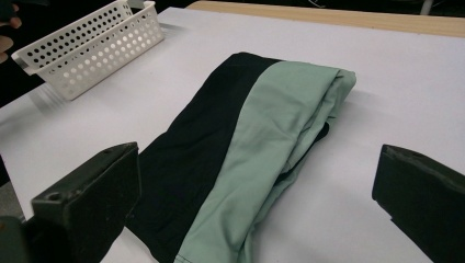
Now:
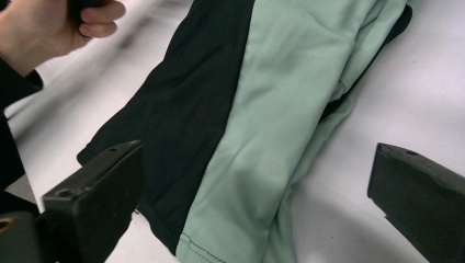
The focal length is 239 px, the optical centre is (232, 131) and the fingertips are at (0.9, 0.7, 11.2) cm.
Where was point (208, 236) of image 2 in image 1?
[198, 255]
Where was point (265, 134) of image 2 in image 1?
[241, 189]
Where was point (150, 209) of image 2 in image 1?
[152, 237]
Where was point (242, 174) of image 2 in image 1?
[224, 214]
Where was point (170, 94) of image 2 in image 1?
[176, 156]
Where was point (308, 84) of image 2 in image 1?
[269, 161]
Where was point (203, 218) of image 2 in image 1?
[194, 243]
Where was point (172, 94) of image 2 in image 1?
[178, 156]
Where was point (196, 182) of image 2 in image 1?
[191, 218]
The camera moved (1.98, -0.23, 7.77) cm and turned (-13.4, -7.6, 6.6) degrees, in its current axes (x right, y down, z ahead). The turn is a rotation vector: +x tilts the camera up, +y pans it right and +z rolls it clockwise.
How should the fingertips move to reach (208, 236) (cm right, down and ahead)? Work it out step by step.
In image 1: (198, 255)
Lens distortion: small
Without the rotation = (198, 255) rotated by (13.4, 7.6, -6.6) degrees = (242, 191)
Shift in y = 191 − 236 = -45 px
Pixels from centre = 191 − 131 = 60 px
Depth = (focal length × move down − pixels from centre × move ahead) ÷ shift = (239 × (-0.23) − 60 × 7.77) ÷ (-45) = (-54.97 − 466.2) ÷ (-45) = -521.17 ÷ (-45) = 11.6 cm
Right of the camera = (x − centre x) × depth ÷ focal length = (208 − 232) × 11.6 ÷ 239 = -1.2 cm
Down from the camera = (y − centre y) × depth ÷ focal length = (236 − 131) × 11.6 ÷ 239 = 5.1 cm
From the fingertips = (right, down, depth) − fingertips = (-1.2, 5.1, 11.6) − (0.9, 0.7, 11.2) = (-2.1, 4.4, 0.4) cm
Is that point where the fingertips would close? no
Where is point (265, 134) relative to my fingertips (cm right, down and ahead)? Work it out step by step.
In image 1: (241, 189)
Lens distortion: small
Without the rotation = (241, 189) rotated by (13.4, 7.6, -6.6) degrees = (276, 129)
Shift in x = 276 − 265 = 11 px
Pixels from centre = 276 − 232 = 44 px
Depth = (focal length × move right − pixels from centre × move ahead) ÷ shift = (239 × 1.98 − 44 × 7.77) ÷ 11 = (473.22 − 341.88) ÷ 11 = 131.34 ÷ 11 = 11.9 cm
Right of the camera = (x − centre x) × depth ÷ focal length = (265 − 232) × 11.9 ÷ 239 = 1.6 cm
Down from the camera = (y − centre y) × depth ÷ focal length = (134 − 131) × 11.9 ÷ 239 = 0.1 cm
From the fingertips = (right, down, depth) − fingertips = (1.6, 0.1, 11.9) − (0.9, 0.7, 11.2) = (0.7, -0.6, 0.7) cm
Is that point where the fingertips would close? maybe
